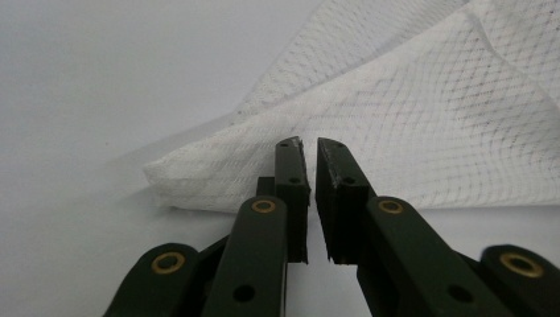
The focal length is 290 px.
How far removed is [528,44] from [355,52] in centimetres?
12.0

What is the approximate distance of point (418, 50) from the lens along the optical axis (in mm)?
165

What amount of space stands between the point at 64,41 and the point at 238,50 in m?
0.063

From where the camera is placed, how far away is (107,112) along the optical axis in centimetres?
9.7

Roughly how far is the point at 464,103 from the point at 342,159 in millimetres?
124

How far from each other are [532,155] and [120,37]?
0.743 feet

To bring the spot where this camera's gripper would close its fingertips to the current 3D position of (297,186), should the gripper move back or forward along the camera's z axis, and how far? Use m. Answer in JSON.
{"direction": "back", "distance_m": 0.036}

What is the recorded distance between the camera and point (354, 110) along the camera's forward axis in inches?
5.24

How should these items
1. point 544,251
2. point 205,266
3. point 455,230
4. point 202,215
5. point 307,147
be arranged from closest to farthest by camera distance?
point 205,266
point 202,215
point 307,147
point 455,230
point 544,251

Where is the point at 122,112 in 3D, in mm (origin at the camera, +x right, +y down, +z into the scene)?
(-55, -16, 99)

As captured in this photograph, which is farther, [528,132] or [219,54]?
[528,132]

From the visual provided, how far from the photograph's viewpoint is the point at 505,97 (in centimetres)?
17.0

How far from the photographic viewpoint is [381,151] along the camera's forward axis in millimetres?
135

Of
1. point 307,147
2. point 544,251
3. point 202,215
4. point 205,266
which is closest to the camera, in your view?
point 205,266

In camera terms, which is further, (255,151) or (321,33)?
(321,33)

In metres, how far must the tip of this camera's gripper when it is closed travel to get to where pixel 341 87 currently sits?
0.043

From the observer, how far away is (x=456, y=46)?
173mm

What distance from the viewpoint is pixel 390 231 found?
6.2 centimetres

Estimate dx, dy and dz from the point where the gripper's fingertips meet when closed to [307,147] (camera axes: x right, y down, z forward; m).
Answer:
(0.001, -0.007, 0.004)

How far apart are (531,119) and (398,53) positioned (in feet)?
0.306

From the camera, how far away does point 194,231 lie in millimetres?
86

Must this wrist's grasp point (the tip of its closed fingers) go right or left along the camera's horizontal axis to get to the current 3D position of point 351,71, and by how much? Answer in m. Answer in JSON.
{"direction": "right", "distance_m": 0.025}

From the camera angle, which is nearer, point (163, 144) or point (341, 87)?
point (163, 144)

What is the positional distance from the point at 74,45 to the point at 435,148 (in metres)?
0.166

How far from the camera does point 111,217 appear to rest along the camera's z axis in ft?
0.290

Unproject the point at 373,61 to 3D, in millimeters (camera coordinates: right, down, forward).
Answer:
(48, -50, 148)

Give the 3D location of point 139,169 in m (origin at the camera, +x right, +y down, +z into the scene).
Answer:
(-0.047, 0.004, 0.095)
